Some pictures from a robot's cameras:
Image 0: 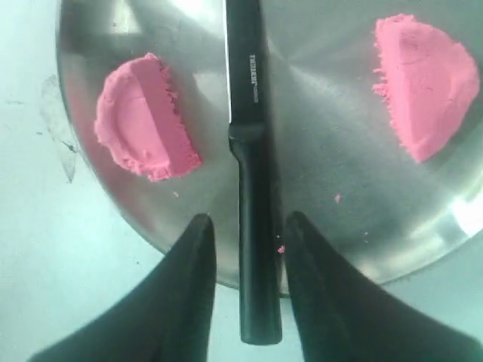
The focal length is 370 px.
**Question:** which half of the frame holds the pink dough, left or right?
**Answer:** Right.

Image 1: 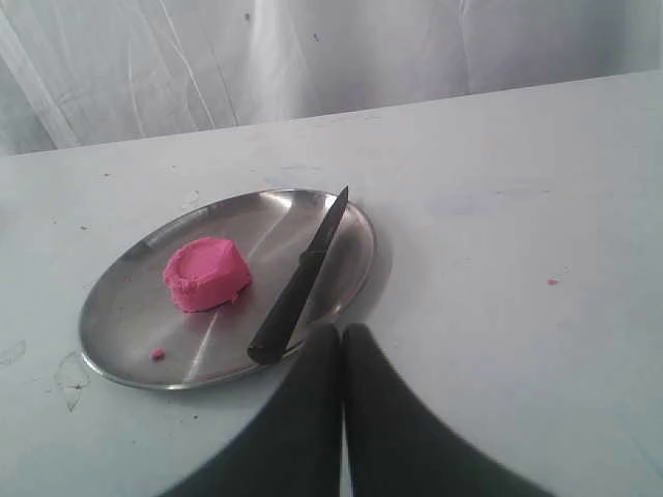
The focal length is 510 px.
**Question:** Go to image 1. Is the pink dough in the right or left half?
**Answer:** Left.

